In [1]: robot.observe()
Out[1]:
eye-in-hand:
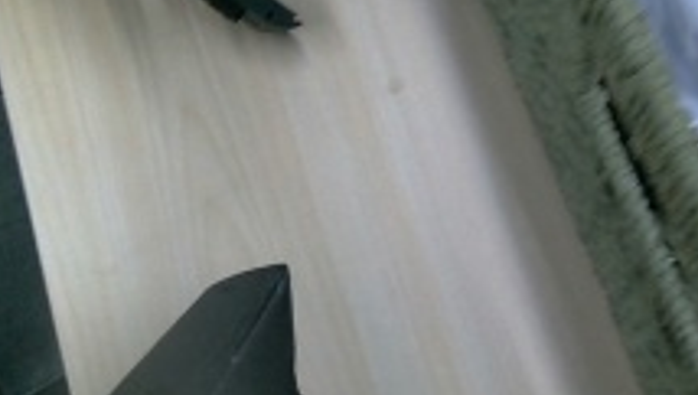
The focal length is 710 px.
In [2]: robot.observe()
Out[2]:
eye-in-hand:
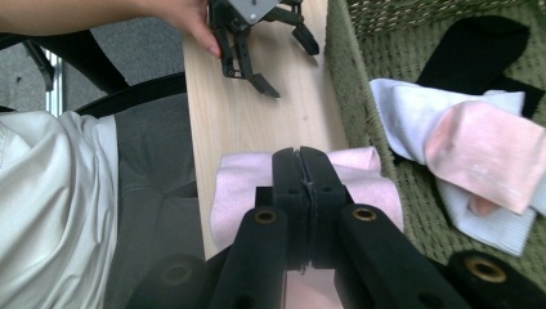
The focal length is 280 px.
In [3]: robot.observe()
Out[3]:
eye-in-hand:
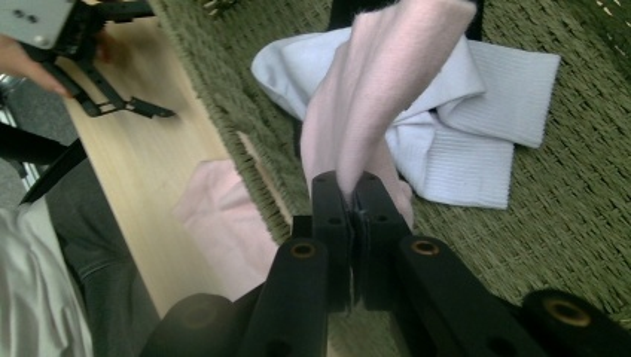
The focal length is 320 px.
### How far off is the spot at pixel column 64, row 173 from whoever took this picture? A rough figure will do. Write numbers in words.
Fifty-eight centimetres

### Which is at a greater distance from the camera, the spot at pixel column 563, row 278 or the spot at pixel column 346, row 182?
The spot at pixel column 563, row 278

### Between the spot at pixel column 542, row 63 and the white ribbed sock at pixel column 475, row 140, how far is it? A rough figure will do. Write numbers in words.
Seven centimetres

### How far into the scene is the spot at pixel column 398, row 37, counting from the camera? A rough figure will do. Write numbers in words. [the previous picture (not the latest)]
Thirty-five centimetres

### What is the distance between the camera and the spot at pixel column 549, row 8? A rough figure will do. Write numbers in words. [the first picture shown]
Eighteen centimetres

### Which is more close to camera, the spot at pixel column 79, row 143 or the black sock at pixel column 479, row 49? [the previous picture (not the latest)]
The black sock at pixel column 479, row 49

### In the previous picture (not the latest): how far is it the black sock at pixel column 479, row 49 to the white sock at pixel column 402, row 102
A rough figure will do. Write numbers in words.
Twelve centimetres

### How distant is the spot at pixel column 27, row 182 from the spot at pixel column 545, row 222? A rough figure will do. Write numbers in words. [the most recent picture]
One hundred sixty-six centimetres

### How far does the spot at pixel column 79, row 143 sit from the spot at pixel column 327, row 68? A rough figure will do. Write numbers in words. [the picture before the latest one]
Thirty-nine centimetres

